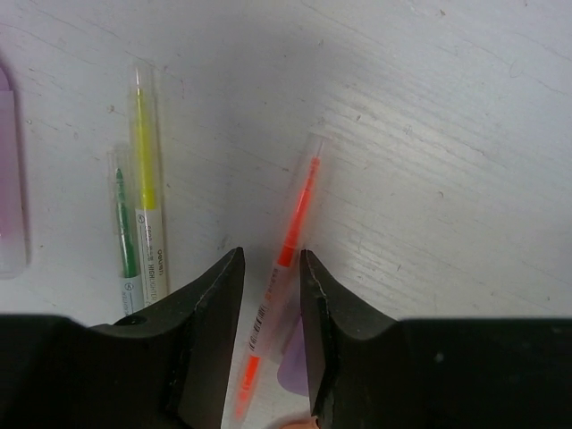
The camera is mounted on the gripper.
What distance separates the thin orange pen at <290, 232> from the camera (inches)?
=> 5.8 in
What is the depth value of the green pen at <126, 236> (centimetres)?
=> 15.0 cm
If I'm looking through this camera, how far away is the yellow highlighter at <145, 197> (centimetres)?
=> 14.3 cm
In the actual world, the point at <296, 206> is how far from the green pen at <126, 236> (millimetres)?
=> 74 mm
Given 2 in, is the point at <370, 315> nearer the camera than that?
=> no
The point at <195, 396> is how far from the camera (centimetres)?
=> 7.4 cm
